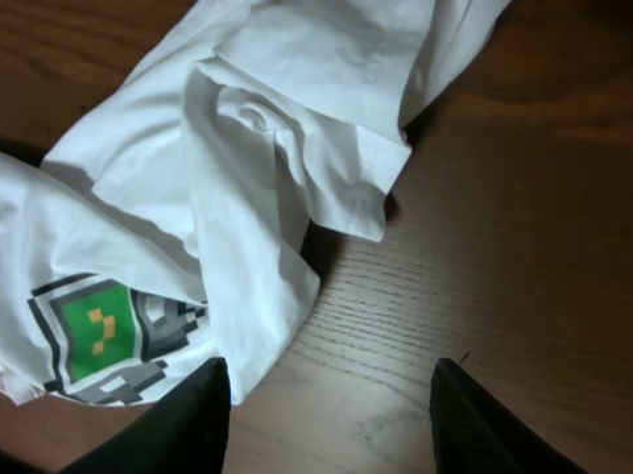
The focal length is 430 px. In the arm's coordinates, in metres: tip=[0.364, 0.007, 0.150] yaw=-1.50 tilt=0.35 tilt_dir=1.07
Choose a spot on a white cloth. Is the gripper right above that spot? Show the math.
White cloth: pixel (114, 270)
Going straight down, the gripper lands at: (415, 231)
Gap right in the image ≈ -0.196 m
Gap up in the image ≈ -0.035 m
Image right, in the arm's axes = (cos(yaw), sin(yaw)) = (cos(-1.50), sin(-1.50)) = (0.071, -0.997)
Image up, in the arm's axes = (-sin(yaw), cos(yaw)) = (0.997, 0.071)
Move = gap right × image right + gap up × image up = -0.196 × (0.071, -0.997) + (-0.035) × (0.997, 0.071) = (-0.049, 0.193) m
New position = tip + move = (0.364, 0.007) + (-0.049, 0.193) = (0.315, 0.200) m
Distance to move = √((-0.049)² + 0.193²) = 0.199 m
Lined up (within 0.02 m)? 0.199 ≥ 0.02, so no
